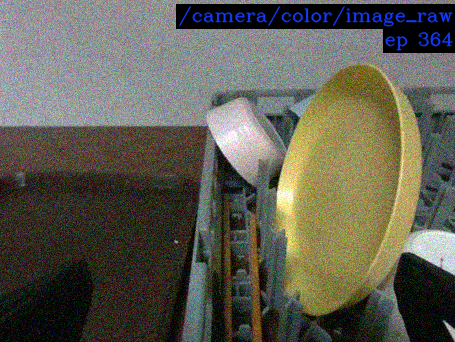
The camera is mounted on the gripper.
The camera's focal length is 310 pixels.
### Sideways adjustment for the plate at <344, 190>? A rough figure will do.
Right 9 cm.

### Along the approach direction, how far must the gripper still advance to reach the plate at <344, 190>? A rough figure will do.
15 cm.

